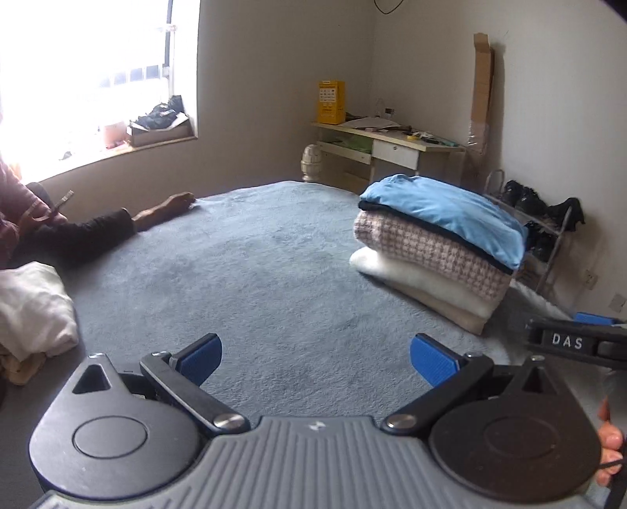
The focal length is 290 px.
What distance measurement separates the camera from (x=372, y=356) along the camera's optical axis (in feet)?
1.36

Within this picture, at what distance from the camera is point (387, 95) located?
68.23 inches

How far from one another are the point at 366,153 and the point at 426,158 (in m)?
0.35

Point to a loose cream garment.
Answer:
[31, 309]

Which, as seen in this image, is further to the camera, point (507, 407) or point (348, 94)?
point (348, 94)

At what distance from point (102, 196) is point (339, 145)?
140.5 centimetres

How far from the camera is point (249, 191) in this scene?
1.03 metres

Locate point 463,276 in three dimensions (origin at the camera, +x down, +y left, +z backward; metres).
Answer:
(0.029, -0.238, -0.421)

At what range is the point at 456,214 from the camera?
1.301ft

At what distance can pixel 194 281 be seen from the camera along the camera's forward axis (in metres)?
0.56

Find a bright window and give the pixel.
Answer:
(78, 71)

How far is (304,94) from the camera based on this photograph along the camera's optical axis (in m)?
1.64

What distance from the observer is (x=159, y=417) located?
55mm

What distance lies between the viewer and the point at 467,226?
0.38 meters

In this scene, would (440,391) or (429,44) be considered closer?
(440,391)

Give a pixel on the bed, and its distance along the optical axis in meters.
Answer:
(274,266), 0.614 meters

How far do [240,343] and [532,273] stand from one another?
54.49 inches

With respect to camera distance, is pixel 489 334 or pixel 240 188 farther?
pixel 240 188

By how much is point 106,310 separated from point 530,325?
0.64m

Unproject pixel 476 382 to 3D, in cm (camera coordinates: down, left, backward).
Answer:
(3.6, -4.7, -7.0)
